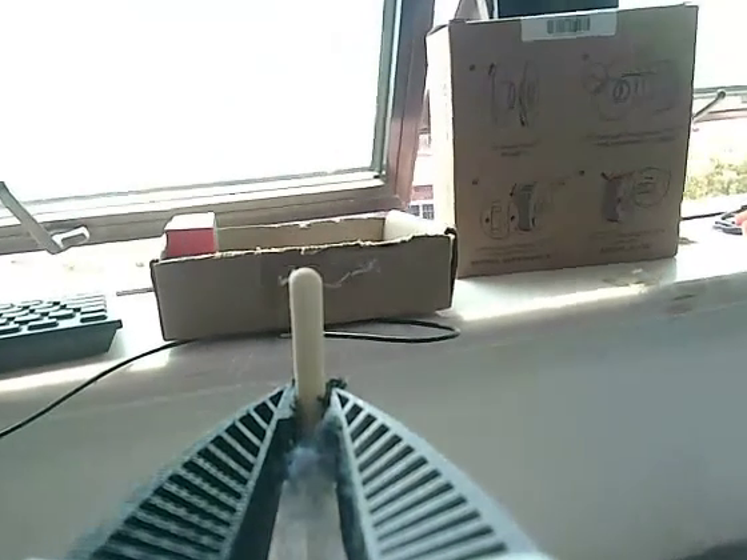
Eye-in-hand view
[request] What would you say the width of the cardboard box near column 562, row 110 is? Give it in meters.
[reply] The cardboard box near column 562, row 110: about 0.194m.
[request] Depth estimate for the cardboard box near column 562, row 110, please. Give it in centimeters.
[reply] I'd estimate 44.6cm.
